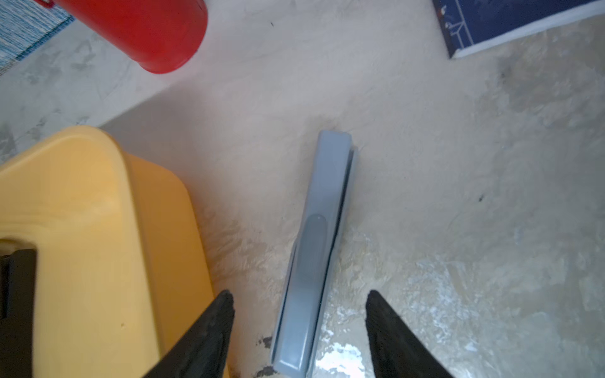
- How far ahead along the tool axis is the grey stapler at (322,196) from the TCP (cm)? Just the number.
= 5
- Should the gripper go up or down in the onboard camera view so it's aimed squarely at the grey stapler?
= up
